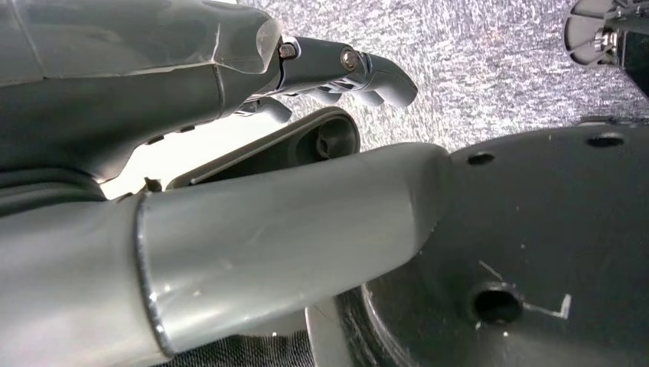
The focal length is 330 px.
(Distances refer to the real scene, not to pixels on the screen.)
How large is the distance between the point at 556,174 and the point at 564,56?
0.632 m

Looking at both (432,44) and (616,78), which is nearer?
(616,78)

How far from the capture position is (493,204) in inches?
3.75

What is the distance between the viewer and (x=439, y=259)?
0.087 metres

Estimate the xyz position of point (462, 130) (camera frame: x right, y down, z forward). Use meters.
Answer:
(0.336, -0.136, 0.803)

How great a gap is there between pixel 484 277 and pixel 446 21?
735 mm

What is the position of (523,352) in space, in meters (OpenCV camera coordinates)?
(0.037, 0.031, 0.061)

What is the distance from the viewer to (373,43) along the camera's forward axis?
2.742ft

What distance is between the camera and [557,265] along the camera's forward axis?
0.072m

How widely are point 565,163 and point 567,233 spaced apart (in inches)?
1.22

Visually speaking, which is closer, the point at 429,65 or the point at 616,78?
the point at 616,78

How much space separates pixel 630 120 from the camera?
56.1cm

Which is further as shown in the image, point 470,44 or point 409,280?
point 470,44

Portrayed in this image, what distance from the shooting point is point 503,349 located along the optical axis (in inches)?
2.49

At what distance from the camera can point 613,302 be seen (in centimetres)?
6.2

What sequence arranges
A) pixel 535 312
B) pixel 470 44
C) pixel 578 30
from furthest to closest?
1. pixel 470 44
2. pixel 578 30
3. pixel 535 312

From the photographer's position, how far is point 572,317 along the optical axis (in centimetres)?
6.2

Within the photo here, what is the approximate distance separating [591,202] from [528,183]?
0.055 feet

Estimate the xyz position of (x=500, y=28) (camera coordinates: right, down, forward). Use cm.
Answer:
(33.1, -29.6, 61.6)

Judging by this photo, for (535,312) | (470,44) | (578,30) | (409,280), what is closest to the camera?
(535,312)

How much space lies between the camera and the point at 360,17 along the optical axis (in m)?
0.816

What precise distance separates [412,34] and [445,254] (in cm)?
77.4

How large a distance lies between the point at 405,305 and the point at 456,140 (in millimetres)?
823
